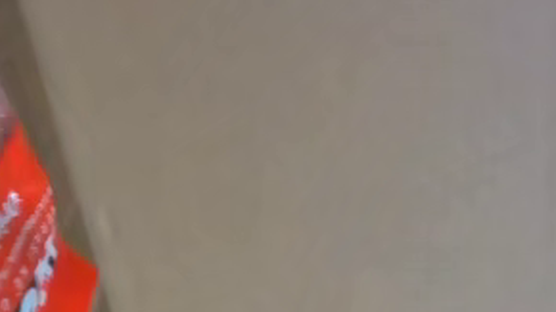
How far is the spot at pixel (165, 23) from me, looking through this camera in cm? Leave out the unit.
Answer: 33.3
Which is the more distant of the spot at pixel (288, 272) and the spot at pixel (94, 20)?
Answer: spot at pixel (288, 272)
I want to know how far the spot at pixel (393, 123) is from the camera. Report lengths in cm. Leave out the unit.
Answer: 36.2
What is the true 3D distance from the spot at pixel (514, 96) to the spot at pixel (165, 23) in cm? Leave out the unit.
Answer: 18.9
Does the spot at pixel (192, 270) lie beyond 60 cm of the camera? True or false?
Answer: false
